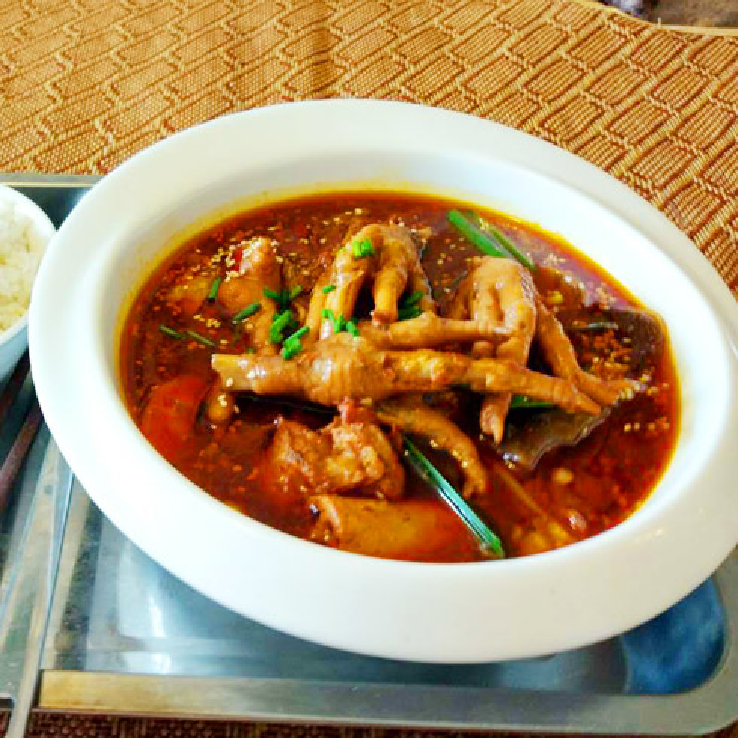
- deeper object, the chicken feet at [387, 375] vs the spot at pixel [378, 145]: The spot at pixel [378, 145].
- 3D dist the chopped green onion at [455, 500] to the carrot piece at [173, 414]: 3.3 inches.
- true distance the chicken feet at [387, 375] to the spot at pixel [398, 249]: 2.2 inches.
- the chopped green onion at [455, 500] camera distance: 13.5 inches.
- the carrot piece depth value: 13.9 inches.
